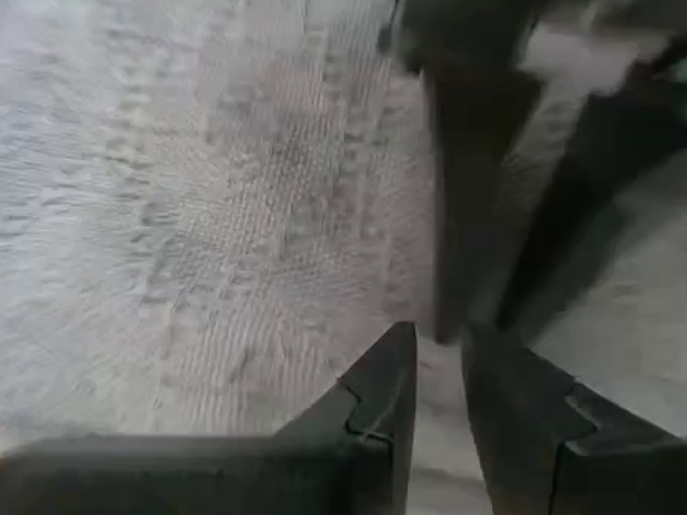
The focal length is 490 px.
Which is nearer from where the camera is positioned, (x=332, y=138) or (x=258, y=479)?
(x=258, y=479)

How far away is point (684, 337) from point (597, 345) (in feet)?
0.09

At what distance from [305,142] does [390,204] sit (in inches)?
1.46

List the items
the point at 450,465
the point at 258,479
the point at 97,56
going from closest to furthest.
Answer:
the point at 258,479 < the point at 450,465 < the point at 97,56

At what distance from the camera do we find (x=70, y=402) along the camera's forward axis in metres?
0.16

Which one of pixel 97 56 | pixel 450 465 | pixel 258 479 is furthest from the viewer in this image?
pixel 97 56

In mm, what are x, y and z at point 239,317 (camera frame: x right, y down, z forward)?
(-32, 19, 159)

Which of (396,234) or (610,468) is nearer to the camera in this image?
(610,468)

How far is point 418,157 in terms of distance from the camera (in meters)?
0.17

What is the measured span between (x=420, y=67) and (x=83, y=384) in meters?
0.14

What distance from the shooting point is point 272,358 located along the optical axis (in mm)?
155

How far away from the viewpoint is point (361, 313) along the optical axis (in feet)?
0.51

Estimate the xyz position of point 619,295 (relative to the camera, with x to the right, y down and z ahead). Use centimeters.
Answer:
(8.7, 1.2, 14.5)

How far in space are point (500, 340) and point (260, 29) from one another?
0.15 meters

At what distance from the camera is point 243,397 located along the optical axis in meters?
0.15

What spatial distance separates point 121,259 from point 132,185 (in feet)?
0.08

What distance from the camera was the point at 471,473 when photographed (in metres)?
0.14

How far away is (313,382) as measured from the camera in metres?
0.15

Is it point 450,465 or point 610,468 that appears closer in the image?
point 610,468

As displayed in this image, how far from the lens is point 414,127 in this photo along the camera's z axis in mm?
169

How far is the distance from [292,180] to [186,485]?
139 mm

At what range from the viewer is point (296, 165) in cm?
16.9

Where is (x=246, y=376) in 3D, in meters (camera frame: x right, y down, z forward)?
(-0.029, 0.037, 0.154)
